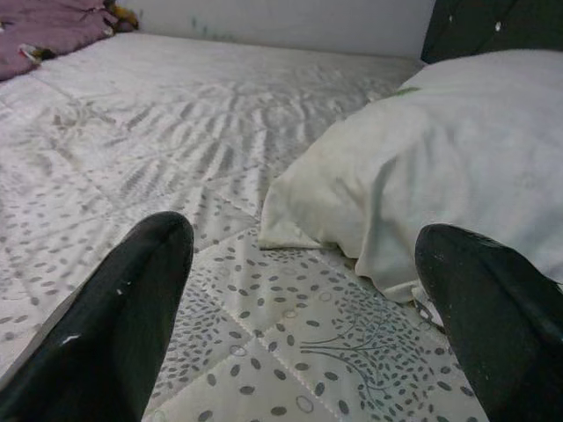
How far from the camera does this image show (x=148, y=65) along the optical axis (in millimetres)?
895

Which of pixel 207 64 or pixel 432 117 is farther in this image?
pixel 207 64

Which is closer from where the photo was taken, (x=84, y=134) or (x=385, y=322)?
(x=385, y=322)

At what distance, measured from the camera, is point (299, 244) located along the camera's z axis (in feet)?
1.112

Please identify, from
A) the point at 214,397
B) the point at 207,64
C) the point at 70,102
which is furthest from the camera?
the point at 207,64

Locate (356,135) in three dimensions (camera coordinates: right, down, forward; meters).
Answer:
(0.062, -0.064, 0.308)

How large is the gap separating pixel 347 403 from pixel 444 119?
21.5cm

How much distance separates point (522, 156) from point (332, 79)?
0.785 m

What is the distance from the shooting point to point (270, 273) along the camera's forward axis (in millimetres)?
307

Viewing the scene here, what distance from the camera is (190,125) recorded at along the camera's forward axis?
586 mm

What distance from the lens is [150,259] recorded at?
73mm

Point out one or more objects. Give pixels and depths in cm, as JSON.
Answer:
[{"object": "pillow", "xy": [440, 167], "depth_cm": 25.5}]

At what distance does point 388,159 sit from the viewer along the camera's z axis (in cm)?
27.1

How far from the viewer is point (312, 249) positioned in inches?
13.47

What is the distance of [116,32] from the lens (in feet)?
3.996

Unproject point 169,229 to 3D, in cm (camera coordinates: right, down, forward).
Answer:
(-2.7, 0.5, 8.6)

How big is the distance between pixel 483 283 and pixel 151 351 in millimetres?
71

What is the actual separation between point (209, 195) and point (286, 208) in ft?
0.340
